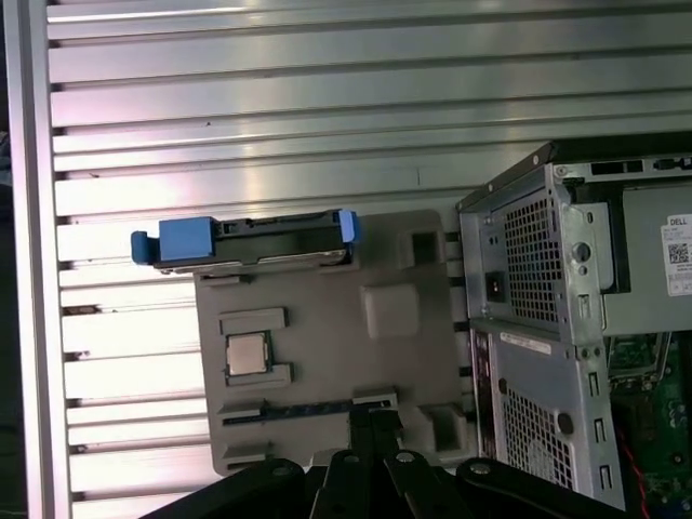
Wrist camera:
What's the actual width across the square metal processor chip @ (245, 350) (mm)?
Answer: 34 millimeters.
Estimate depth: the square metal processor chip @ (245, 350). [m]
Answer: 0.357 meters.
